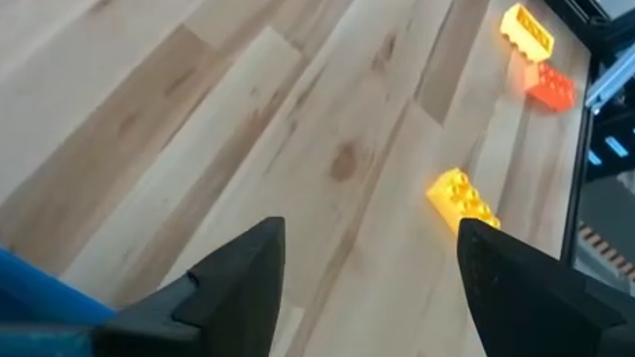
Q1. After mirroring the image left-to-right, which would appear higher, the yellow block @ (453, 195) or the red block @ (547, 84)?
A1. the red block

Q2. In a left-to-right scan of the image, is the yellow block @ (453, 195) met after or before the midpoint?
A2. after

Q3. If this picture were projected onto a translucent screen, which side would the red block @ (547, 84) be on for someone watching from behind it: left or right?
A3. left

